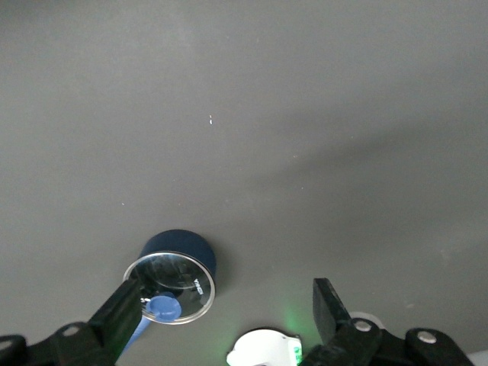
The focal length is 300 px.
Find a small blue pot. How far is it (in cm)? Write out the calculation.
Location: (179, 250)
Endpoints: (153, 236), (197, 318)
Span in pixels = √((197 − 153)² + (318 − 236)²) = 93 px
True span ≈ 17.8 cm
Distance from the camera = focal length × true span / span in pixels = 300 × 17.8 / 93 = 57.4 cm
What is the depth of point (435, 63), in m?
0.483
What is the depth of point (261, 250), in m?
0.621
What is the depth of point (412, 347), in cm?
9.4
